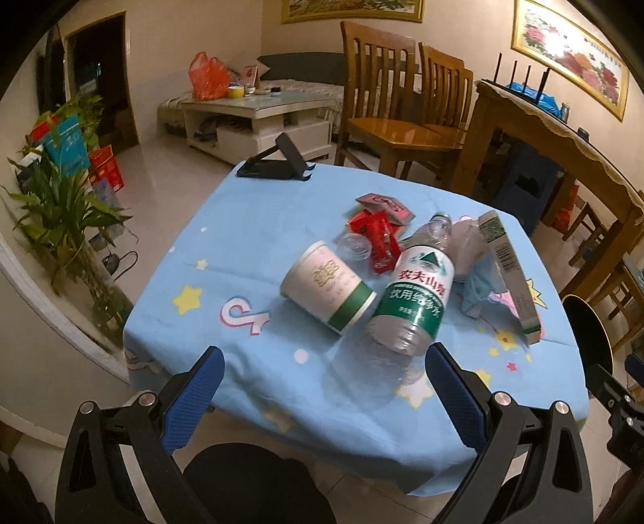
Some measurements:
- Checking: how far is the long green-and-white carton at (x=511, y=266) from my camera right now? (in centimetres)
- It's 20.8 cm away.
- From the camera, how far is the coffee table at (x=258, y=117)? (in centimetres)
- Roughly 103.5 cm from the viewpoint.
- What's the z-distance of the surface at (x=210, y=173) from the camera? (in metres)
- Around 1.398 m.
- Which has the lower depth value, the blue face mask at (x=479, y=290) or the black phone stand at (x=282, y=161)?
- Looks like the blue face mask.
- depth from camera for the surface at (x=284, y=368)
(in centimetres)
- The camera is 21.6 cm from the surface at (x=284, y=368).
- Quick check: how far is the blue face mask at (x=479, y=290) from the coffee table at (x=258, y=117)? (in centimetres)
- Around 125.7 cm.
